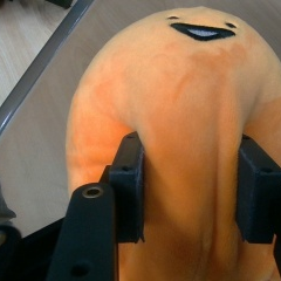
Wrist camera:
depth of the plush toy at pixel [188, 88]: 9 centimeters.
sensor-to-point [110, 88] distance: 10 centimeters.
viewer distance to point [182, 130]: 9 centimeters.
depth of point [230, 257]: 9 centimeters.
